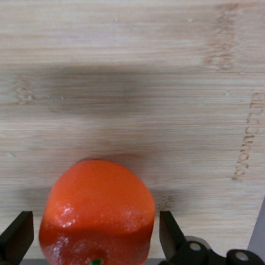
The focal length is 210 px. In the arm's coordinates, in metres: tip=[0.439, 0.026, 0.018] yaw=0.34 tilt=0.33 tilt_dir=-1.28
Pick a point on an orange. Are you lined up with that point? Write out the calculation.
Orange: pixel (98, 210)
Going straight down, the gripper lands at: (97, 215)
Gap right in the image ≈ 0.004 m
Gap up in the image ≈ 0.042 m
Image right, in the arm's axes = (cos(yaw), sin(yaw)) = (cos(0.34), sin(0.34)) = (0.943, 0.333)
Image up, in the arm's axes = (-sin(yaw), cos(yaw)) = (-0.333, 0.943)
Move = gap right · image right + gap up · image up = 0.004 · (0.943, 0.333) + 0.042 · (-0.333, 0.943) = (-0.010, 0.041) m
Target = tip + move = (0.439, 0.026) + (-0.010, 0.041) = (0.429, 0.067) m
Length of the move = √((-0.010)² + 0.041²) = 0.042 m
Lined up (within 0.02 m)? 0.042 ≥ 0.02, so no
